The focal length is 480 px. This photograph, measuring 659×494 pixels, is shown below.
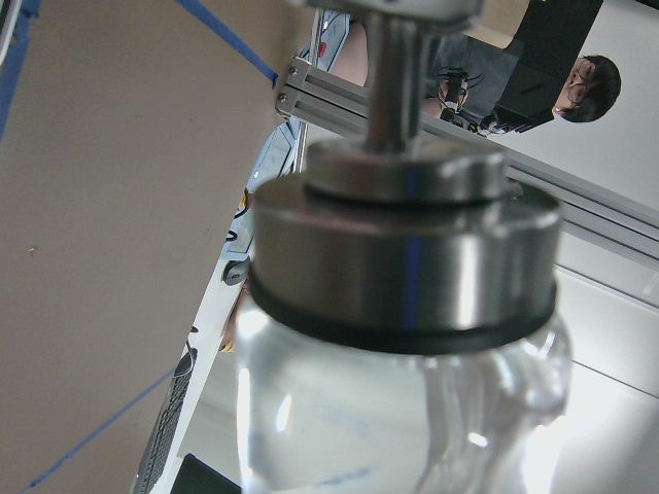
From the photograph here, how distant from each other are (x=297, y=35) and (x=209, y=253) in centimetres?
27.6

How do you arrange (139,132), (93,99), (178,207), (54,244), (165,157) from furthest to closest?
(178,207) > (165,157) > (139,132) > (54,244) > (93,99)

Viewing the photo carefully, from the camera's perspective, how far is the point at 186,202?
17.71 inches

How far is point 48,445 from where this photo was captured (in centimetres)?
38.8

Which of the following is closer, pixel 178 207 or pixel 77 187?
pixel 77 187

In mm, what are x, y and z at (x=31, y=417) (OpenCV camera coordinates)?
(-217, 125, 344)

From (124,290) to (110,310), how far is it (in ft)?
0.06

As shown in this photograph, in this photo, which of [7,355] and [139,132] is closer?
[7,355]

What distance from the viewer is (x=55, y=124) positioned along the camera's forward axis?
0.24 m

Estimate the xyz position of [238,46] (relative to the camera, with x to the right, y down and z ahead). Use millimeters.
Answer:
(-80, -172, 413)

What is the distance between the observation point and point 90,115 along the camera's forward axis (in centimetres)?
26.8

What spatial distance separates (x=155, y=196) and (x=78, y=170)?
0.11 metres

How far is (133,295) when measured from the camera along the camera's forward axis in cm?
42.5

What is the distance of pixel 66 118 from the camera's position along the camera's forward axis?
0.825 ft

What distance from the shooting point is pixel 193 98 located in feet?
1.23

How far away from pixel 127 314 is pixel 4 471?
0.14m

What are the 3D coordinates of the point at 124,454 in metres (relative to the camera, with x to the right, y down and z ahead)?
(-0.261, 0.264, 0.601)

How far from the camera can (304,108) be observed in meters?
0.56

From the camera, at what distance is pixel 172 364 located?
2.087 feet

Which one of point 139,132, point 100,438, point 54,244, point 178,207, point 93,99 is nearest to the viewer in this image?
point 93,99

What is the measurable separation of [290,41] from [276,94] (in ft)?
0.19

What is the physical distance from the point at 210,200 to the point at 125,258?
0.473ft
